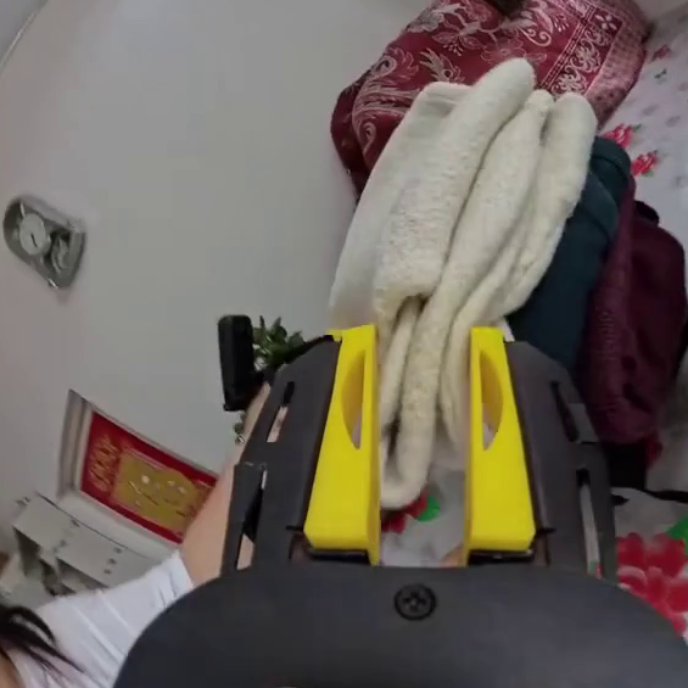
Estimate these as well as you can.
Do you think the spot at [168, 180] or the spot at [177, 374] is closer to the camera? Answer in JSON.
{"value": "spot at [168, 180]"}
the spot at [258, 130] vs the spot at [216, 296], which is further away
Answer in JSON.
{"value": "spot at [216, 296]"}
Camera distance of the spot at [183, 241], in centimetres? A rough figure will do. Answer in JSON.
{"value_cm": 152}
Calculate the distance from the spot at [216, 296] to the spot at [183, 241]. (Unit: centimetres) A rough figure will do. Answer in JSON.
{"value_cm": 31}
i need the depth for the spot at [130, 194]
(Unit: centimetres) A rough figure will do. Answer in JSON.
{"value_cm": 141}
